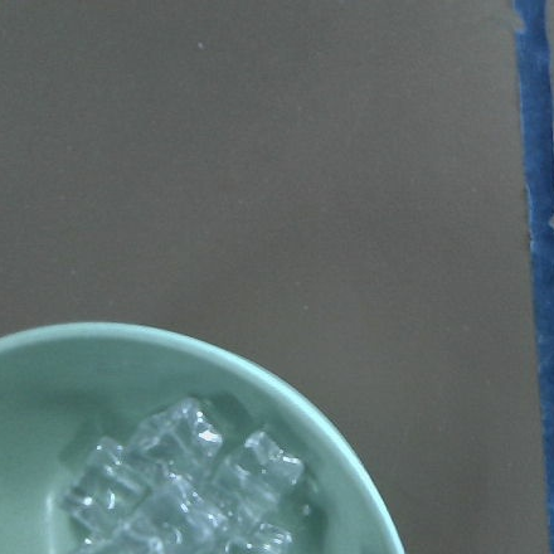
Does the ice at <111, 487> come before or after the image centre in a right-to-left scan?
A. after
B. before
A

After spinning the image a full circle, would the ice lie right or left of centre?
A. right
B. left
B

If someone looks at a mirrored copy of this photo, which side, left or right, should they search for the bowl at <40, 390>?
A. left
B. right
B

